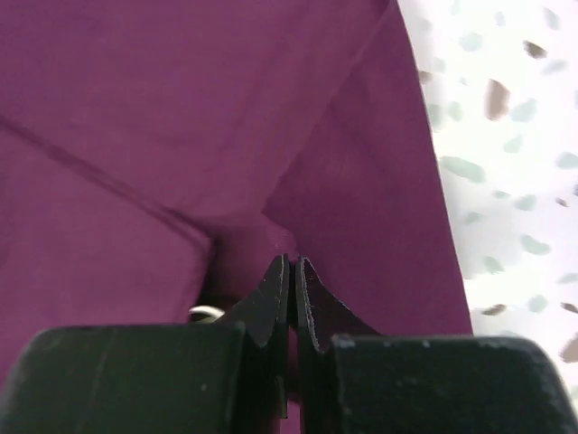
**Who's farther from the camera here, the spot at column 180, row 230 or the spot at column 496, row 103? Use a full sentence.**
Given the spot at column 180, row 230 and the spot at column 496, row 103, the farther one from the lens is the spot at column 180, row 230.

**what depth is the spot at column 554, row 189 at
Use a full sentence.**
The picture puts the spot at column 554, row 189 at a depth of 22.1 cm.

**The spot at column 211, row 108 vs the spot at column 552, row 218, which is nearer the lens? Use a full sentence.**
Weighing the spot at column 211, row 108 against the spot at column 552, row 218 for camera distance, the nearer is the spot at column 552, row 218.

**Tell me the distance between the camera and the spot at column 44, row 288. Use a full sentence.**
The range from the camera to the spot at column 44, row 288 is 28.8 cm.

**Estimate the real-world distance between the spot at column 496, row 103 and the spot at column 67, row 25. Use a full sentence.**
The Euclidean distance from the spot at column 496, row 103 to the spot at column 67, row 25 measures 33.9 cm.

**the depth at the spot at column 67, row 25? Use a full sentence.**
The camera depth at the spot at column 67, row 25 is 29.4 cm.

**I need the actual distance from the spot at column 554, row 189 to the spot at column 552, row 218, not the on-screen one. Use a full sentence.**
The spot at column 554, row 189 and the spot at column 552, row 218 are 1.8 cm apart.

